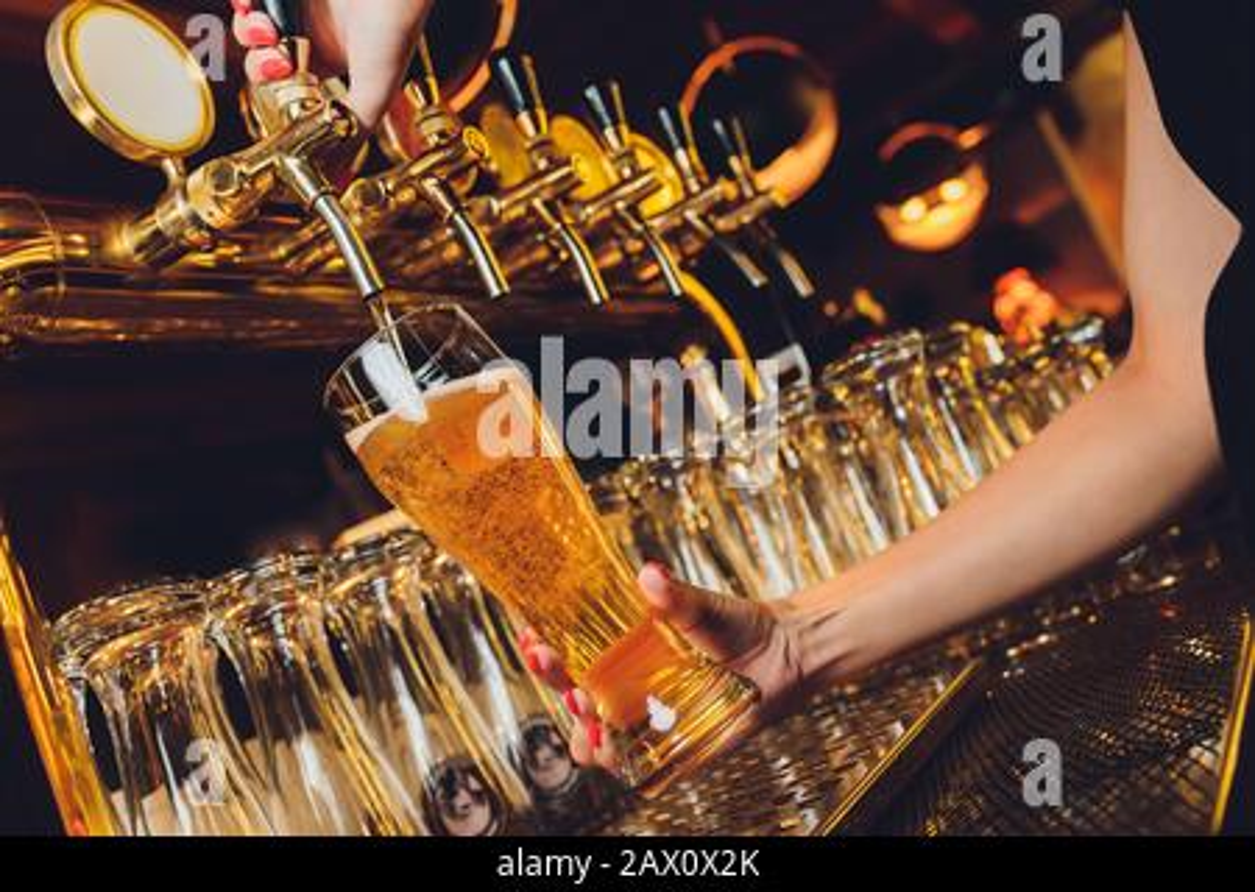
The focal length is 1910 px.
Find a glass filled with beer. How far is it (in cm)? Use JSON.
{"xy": [528, 528], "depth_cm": 73.2}
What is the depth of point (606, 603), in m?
0.751
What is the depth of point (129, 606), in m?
0.785
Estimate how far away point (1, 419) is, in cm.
96.7
